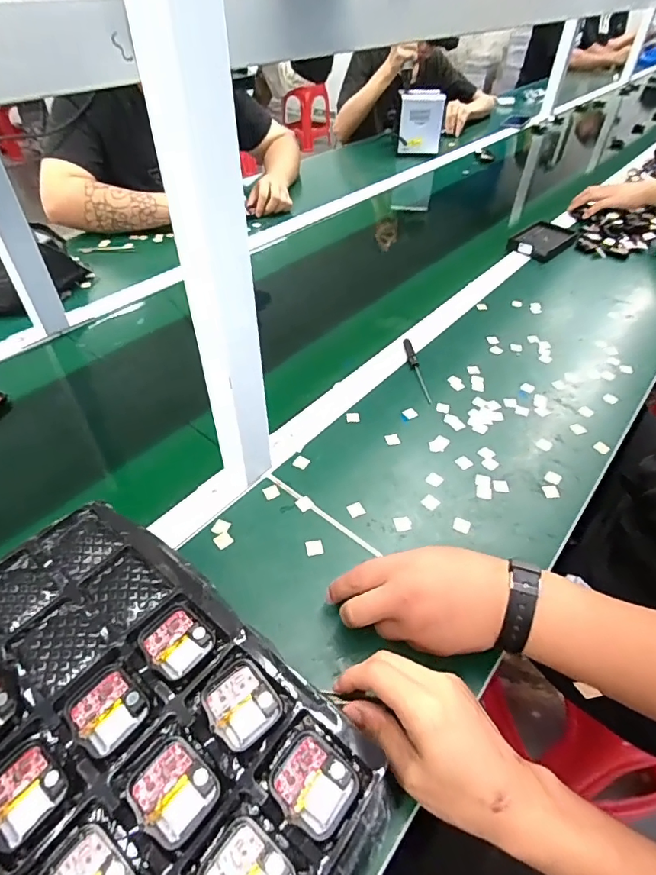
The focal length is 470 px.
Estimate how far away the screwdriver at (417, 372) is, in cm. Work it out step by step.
Opposite edges: (406, 338), (429, 404)
Physical size across the view: about 10.1 cm
Size in the image = sqrt((429 - 406)^2 + (404 - 338)^2) = 70 px
Distance = focal length * physical size / size in the image = 470 * 10.1 / 70 = 67.8 cm
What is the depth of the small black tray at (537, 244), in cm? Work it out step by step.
Opposite edges: (506, 247), (576, 234)
Physical size across the view: about 15.1 cm
Size in the image = sqrt((576 - 506)^2 + (247 - 234)^2) = 71 px
Distance = focal length * physical size / size in the image = 470 * 15.1 / 71 = 100.0 cm
